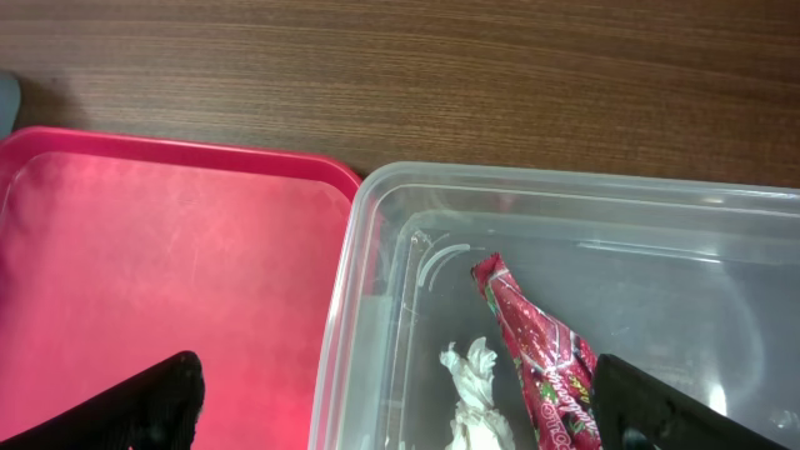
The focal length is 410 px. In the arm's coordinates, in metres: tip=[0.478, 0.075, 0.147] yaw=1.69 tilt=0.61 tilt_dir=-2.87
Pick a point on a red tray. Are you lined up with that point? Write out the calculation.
Red tray: pixel (170, 238)
Where the gripper would land if lowered straight down: (422, 324)
Error right in the image ≈ -0.172 m
Error up in the image ≈ 0.053 m
Image right, in the arm's axes = (cos(yaw), sin(yaw)) = (cos(1.69), sin(1.69)) = (-0.119, 0.993)
Image up, in the arm's axes = (-sin(yaw), cos(yaw)) = (-0.993, -0.119)
Move = error right × image right + error up × image up = -0.172 × (-0.119, 0.993) + 0.053 × (-0.993, -0.119) = (-0.032, -0.177) m
Target = tip + move = (0.478, 0.075) + (-0.032, -0.177) = (0.446, -0.102) m
Distance to move = √((-0.032)² + (-0.177)²) = 0.180 m
Lined up (within 0.02 m)? 0.180 ≥ 0.02, so no
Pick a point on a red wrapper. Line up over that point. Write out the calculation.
Red wrapper: pixel (554, 356)
Where the gripper would land if lowered straight down: (422, 324)
Error right in the image ≈ 0.070 m
Error up in the image ≈ -0.013 m
Image right, in the arm's axes = (cos(yaw), sin(yaw)) = (cos(1.69), sin(1.69)) = (-0.119, 0.993)
Image up, in the arm's axes = (-sin(yaw), cos(yaw)) = (-0.993, -0.119)
Move = error right × image right + error up × image up = 0.070 × (-0.119, 0.993) + (-0.013) × (-0.993, -0.119) = (0.005, 0.071) m
Target = tip + move = (0.478, 0.075) + (0.005, 0.071) = (0.483, 0.146) m
Distance to move = √(0.005² + 0.071²) = 0.071 m
Already lined up (within 0.02 m)? 0.071 ≥ 0.02, so no
